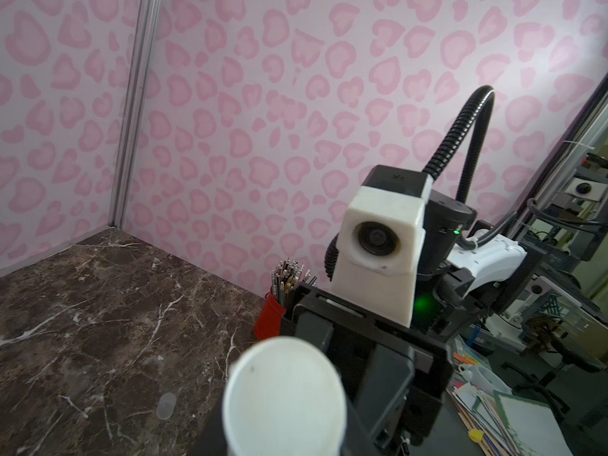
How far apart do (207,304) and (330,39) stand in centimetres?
66.7

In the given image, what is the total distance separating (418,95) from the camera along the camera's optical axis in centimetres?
63.5

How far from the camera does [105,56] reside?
526 millimetres

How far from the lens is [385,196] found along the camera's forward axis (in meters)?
0.123

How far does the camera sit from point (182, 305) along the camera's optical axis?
1.918 feet

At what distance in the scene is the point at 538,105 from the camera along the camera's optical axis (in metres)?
0.628

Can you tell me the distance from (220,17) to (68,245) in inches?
24.96

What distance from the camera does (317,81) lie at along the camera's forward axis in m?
0.633

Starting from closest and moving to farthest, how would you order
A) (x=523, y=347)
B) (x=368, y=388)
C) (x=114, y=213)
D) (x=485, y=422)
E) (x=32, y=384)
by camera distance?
(x=368, y=388) < (x=32, y=384) < (x=485, y=422) < (x=114, y=213) < (x=523, y=347)

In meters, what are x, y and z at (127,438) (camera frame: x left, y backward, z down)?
(0.056, -0.076, 0.062)

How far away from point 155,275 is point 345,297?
0.609 metres

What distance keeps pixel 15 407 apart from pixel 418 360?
507 mm

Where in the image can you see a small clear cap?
(166, 405)

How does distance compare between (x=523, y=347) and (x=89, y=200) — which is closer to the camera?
(x=89, y=200)

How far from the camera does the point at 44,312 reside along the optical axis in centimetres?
42.3

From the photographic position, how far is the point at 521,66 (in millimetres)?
608

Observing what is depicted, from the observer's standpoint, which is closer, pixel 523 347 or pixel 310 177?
pixel 310 177

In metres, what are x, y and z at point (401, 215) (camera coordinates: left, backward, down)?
(-0.041, -0.113, -0.005)
